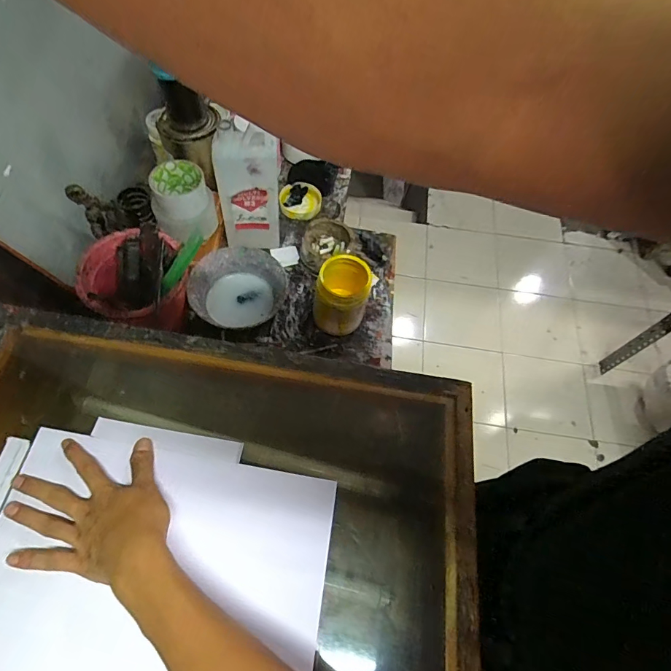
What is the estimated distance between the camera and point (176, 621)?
271 mm

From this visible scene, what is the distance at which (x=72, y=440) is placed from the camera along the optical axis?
1.360 ft

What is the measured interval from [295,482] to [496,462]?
112.7cm

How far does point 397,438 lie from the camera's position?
583 mm

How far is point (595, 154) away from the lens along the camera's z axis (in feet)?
0.515

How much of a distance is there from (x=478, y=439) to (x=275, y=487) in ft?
3.798

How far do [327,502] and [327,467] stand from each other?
0.330ft

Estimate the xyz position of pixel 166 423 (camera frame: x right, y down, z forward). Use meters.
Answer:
(-0.223, 0.117, 0.517)

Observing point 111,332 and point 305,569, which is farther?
point 111,332

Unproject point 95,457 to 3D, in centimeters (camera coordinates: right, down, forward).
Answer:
(-25.7, 13.1, 41.0)

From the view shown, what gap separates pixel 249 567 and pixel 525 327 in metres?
1.500

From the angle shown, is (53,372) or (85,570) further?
(53,372)

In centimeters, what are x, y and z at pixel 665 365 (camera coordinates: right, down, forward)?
(111.2, 11.3, 149.0)

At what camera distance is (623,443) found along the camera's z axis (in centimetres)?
142.9

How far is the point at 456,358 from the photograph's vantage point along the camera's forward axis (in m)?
1.587

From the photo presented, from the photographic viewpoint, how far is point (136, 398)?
0.586 m

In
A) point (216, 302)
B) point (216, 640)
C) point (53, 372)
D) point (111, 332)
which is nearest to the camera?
point (216, 640)

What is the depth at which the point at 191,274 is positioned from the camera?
0.659 metres

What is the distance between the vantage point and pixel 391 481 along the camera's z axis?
575 mm

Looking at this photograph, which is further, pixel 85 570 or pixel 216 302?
pixel 216 302

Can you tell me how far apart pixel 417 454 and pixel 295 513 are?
0.756 ft

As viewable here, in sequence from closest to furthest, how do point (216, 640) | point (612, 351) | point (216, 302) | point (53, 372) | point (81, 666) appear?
point (216, 640) → point (81, 666) → point (53, 372) → point (216, 302) → point (612, 351)

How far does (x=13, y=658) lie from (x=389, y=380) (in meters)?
0.454
